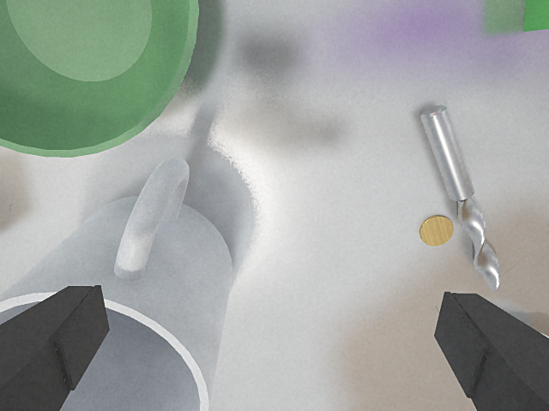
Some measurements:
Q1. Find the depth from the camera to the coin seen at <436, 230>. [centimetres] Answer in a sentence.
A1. The image puts the coin seen at <436, 230> at a depth of 20 centimeters.

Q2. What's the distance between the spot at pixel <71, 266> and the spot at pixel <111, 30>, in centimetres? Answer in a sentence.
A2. A straight line from the spot at pixel <71, 266> to the spot at pixel <111, 30> would be 10 centimeters long.

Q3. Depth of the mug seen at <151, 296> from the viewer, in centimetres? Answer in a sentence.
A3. The image puts the mug seen at <151, 296> at a depth of 13 centimeters.

